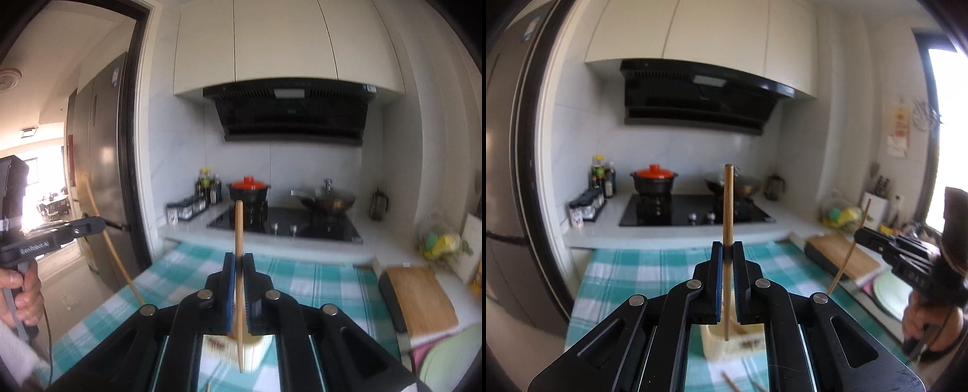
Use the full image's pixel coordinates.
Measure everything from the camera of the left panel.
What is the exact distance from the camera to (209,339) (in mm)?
285

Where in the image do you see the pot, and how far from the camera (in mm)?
(249, 189), 941 mm

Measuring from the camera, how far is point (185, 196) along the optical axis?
1.143 meters

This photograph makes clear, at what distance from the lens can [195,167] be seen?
4.015ft

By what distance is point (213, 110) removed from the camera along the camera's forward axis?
1.218 meters

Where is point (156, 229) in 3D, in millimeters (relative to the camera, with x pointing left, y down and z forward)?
(424, 112, 905)

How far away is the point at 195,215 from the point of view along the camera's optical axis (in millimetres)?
1069

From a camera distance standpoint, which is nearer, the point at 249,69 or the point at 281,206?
the point at 249,69

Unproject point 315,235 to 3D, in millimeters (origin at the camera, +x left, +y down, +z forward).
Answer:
(-356, 123, 789)

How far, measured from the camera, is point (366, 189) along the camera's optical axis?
1.005 meters

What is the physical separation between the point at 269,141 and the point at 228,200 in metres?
0.517

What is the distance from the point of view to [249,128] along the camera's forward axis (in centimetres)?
107.1

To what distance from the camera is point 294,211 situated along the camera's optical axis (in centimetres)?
109.4

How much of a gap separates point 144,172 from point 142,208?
177 mm

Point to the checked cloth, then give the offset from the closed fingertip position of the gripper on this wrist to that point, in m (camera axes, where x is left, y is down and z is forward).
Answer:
(316, 281), offset (-0.275, 0.216, 0.441)

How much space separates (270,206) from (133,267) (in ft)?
3.350

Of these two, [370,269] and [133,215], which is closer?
[370,269]

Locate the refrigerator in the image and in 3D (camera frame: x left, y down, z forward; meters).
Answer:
(102, 169), at (0.821, -0.238, 0.893)

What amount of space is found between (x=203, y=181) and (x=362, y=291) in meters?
1.095

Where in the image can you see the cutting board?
(422, 298)

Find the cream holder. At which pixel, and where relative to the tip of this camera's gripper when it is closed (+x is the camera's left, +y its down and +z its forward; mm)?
(253,353), offset (-27, 222, 126)

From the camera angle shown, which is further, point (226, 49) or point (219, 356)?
point (226, 49)
